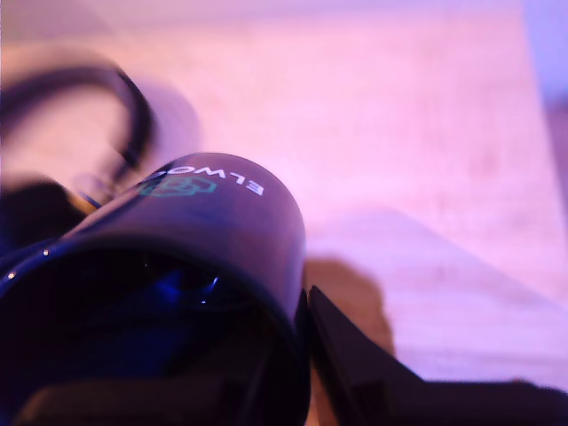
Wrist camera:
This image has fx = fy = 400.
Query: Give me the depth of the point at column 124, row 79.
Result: approx. 27.4 cm
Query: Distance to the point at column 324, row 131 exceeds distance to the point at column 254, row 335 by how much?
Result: approx. 17.1 cm
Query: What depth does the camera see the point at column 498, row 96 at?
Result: approx. 25.4 cm
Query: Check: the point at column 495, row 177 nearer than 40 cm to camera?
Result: yep
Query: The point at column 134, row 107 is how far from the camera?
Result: approx. 25.8 cm
